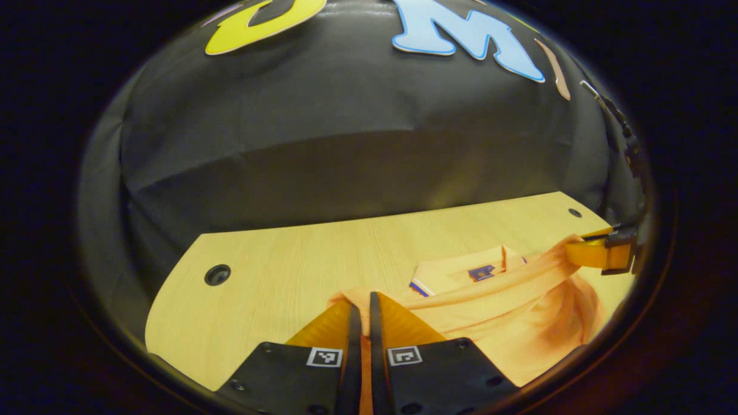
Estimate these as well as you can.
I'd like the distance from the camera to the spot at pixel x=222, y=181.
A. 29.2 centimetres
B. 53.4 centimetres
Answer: A
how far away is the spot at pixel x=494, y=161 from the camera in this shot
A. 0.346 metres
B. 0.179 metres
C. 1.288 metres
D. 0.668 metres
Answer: A
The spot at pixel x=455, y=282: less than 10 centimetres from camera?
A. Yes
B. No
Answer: B
